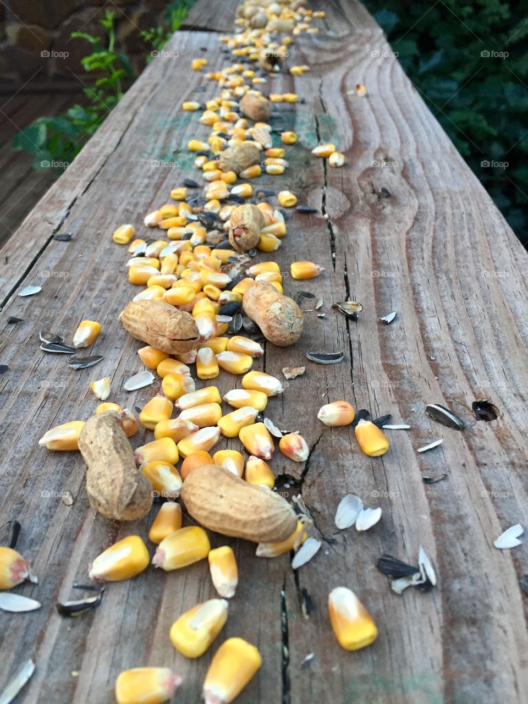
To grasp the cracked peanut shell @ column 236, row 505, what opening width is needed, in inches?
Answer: 0.5
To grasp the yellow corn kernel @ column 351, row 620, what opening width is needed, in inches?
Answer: 0.3
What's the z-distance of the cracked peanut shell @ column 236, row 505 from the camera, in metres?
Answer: 0.193
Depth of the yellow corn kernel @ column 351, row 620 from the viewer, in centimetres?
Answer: 17.5
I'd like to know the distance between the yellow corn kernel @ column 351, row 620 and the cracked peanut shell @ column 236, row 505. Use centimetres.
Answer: 3.6
